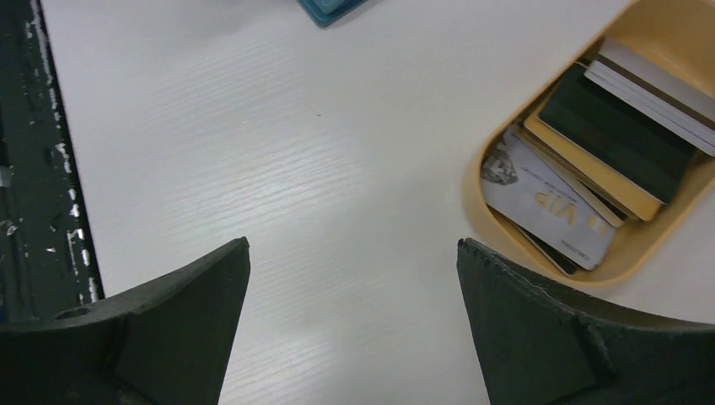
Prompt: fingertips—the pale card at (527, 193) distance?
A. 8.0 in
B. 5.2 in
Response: B. 5.2 in

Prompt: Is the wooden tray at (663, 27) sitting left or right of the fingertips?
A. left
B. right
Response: B. right

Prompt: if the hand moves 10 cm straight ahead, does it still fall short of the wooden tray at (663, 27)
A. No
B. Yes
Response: B. Yes

